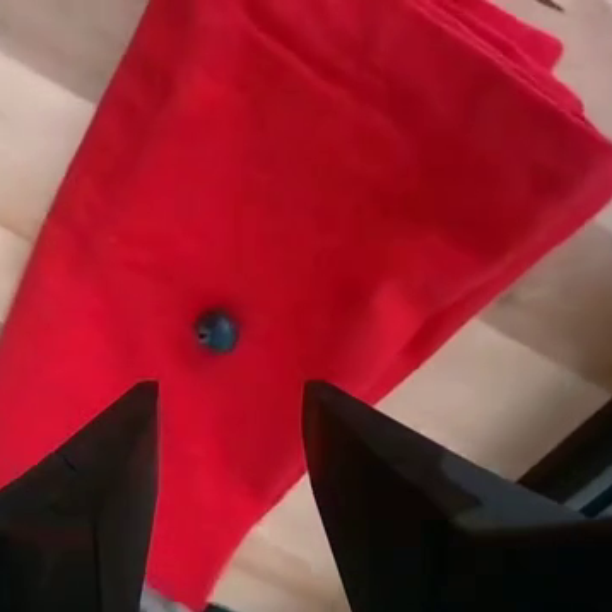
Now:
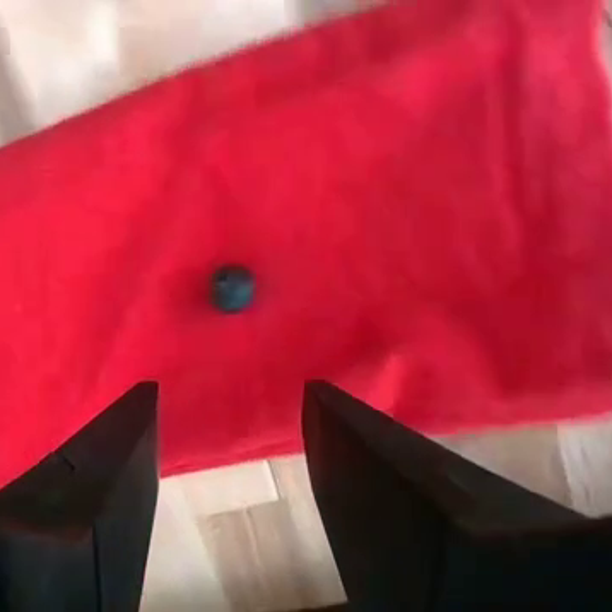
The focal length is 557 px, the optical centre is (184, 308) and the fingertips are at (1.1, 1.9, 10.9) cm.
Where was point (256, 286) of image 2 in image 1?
[235, 323]
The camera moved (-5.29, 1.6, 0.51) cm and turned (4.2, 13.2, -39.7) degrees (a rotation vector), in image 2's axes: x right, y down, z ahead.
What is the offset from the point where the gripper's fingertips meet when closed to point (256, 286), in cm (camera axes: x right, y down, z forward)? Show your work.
In image 1: (235, 323)
Lens distortion: small
Corrected for the turn = (235, 323) rotated by (-4.2, -13.2, 39.7) degrees = (80, 348)
Shift in x = 80 − 256 = -176 px
Pixels from centre = 80 − 184 = -104 px
Depth = (focal length × move right − pixels from centre × move ahead) / shift = (557 × (-5.29) − (-104) × 0.51) / (-176) = (-2946.53 − (-53.04)) / (-176) = -2893.49 / (-176) = 16.4 cm
Right of the camera = (x − centre x) × depth / focal length = (256 − 184) × 16.4 / 557 = 2.1 cm
Down from the camera = (y − centre y) × depth / focal length = (286 − 308) × 16.4 / 557 = -0.6 cm
Offset = (right, down, depth) − fingertips = (2.1, -0.6, 16.4) − (1.1, 1.9, 10.9) = (1.0, -2.5, 5.5) cm
If I closed now, would that point be between the fingertips? no
